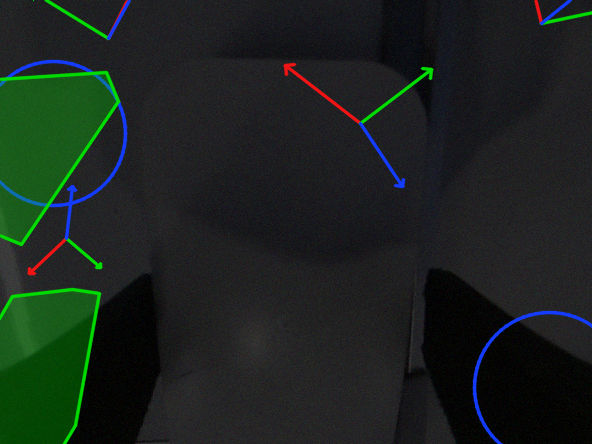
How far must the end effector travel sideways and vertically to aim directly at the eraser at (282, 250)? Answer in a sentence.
To point right at the eraser at (282, 250), I need to shift 0.1 inches left and 0.9 inches up.

